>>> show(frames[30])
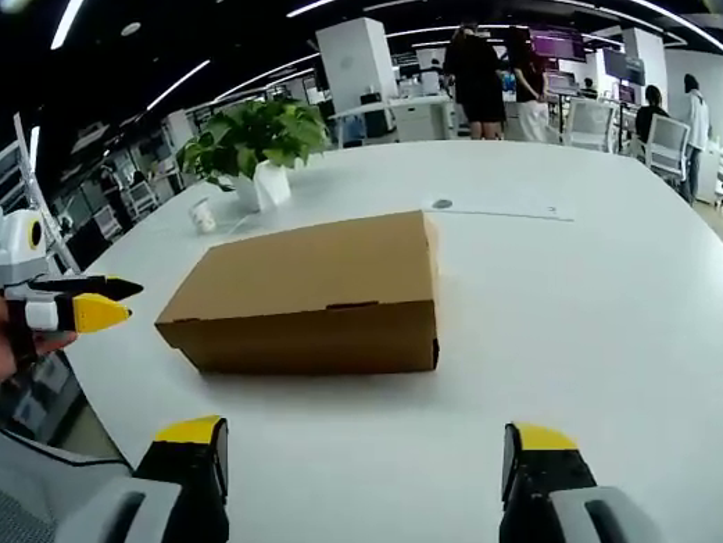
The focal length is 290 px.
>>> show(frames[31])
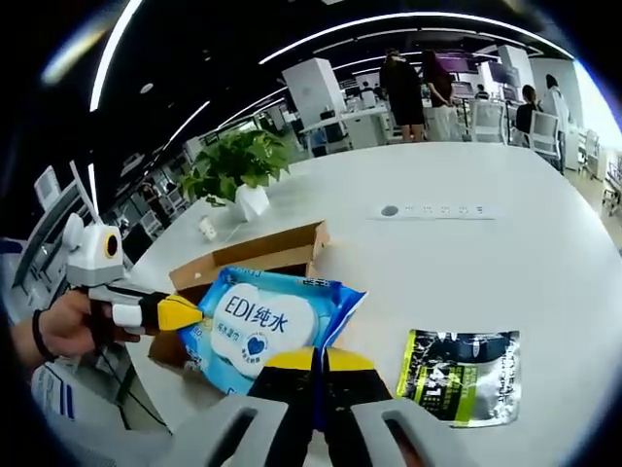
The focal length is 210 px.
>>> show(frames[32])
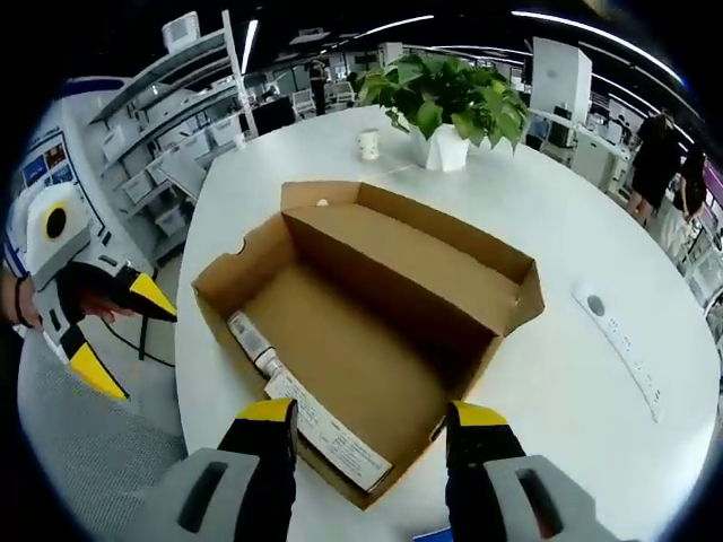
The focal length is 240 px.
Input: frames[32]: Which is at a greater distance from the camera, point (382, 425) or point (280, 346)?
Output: Point (280, 346).
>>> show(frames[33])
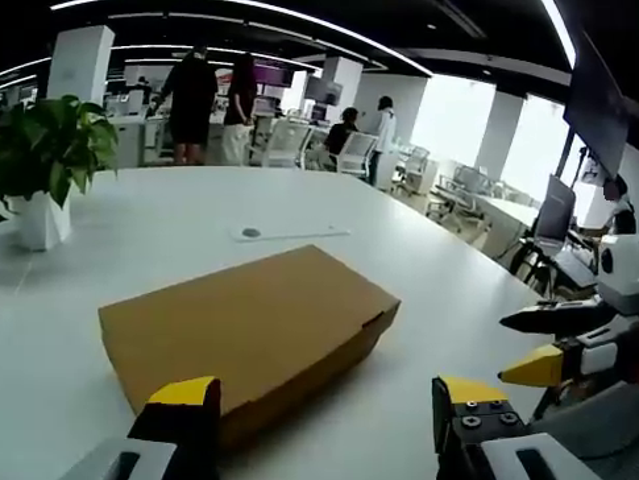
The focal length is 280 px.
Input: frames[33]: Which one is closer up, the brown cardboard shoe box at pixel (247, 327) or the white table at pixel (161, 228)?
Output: The brown cardboard shoe box.
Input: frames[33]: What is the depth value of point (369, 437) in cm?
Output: Approximately 23.7 centimeters.
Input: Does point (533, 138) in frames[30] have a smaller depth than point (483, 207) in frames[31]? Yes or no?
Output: No.
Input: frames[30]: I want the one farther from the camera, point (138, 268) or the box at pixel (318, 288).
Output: Point (138, 268).
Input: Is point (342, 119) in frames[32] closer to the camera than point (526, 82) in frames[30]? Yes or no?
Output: Yes.
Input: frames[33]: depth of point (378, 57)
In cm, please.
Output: Approximately 551.8 centimeters.
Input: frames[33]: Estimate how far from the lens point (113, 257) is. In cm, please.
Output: Approximately 40.0 centimeters.
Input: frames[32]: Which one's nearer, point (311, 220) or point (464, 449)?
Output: Point (464, 449).
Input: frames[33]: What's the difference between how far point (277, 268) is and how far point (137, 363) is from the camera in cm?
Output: Approximately 16.3 centimeters.
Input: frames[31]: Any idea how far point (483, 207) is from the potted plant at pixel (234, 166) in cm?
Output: Approximately 65.6 centimeters.
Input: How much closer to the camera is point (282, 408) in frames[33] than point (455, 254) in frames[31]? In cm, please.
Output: 7.5 centimeters.
